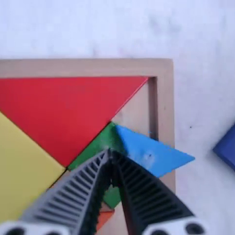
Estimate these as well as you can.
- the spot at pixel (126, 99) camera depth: 122 millimeters
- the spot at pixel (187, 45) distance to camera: 131 millimeters
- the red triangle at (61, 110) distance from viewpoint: 121 millimeters
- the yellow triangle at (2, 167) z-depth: 121 millimeters
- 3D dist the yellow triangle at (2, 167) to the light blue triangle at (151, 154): 80 millimeters
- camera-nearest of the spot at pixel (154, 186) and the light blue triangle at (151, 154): the spot at pixel (154, 186)
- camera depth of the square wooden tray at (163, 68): 124 millimeters
